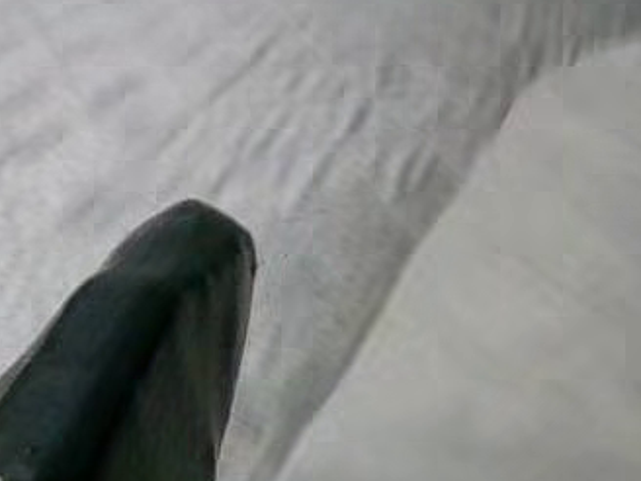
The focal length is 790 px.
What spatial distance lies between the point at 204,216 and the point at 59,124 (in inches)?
28.12

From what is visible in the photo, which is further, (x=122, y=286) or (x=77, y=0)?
(x=77, y=0)

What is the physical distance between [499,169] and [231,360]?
465mm

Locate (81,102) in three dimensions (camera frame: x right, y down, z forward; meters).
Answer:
(-0.227, -0.134, 0.807)

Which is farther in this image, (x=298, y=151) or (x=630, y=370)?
(x=298, y=151)

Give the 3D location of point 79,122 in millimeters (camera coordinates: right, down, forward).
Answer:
(-220, -110, 776)

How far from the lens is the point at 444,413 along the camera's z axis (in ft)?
1.174

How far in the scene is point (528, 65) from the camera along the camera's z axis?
988 mm

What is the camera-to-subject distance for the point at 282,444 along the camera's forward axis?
0.494 metres

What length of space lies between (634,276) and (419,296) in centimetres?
11.8

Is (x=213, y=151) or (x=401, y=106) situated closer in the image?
(x=213, y=151)

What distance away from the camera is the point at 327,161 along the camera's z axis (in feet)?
2.506

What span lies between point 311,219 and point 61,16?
1.537 ft

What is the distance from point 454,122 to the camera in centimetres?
84.9

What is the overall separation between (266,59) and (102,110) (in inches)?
8.38

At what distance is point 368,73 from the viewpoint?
36.48 inches

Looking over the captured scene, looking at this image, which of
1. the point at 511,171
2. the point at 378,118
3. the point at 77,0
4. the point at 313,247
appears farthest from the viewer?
the point at 77,0

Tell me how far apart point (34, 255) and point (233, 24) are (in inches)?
19.07

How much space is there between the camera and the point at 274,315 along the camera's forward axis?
0.585 meters

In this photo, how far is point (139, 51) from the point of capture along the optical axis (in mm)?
908

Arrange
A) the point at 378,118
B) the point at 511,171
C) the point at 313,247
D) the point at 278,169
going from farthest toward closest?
the point at 378,118, the point at 278,169, the point at 313,247, the point at 511,171

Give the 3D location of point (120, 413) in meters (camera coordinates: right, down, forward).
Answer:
(-0.015, 0.013, 0.065)

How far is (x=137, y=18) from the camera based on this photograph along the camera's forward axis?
982mm
